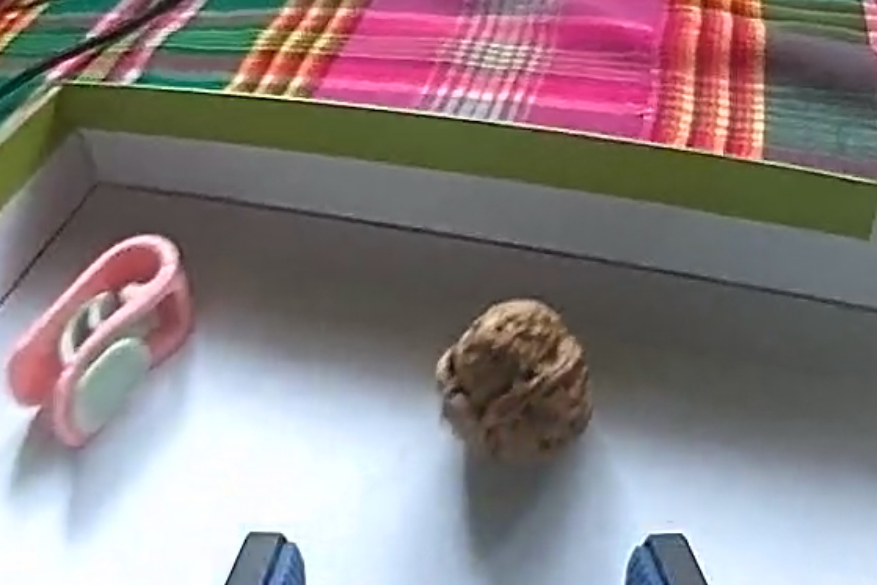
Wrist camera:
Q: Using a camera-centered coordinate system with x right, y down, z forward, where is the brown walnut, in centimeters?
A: 1.1, 1.0, 16.8
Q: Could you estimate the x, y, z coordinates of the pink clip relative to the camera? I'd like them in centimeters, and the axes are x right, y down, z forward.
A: -7.4, 0.9, 19.3
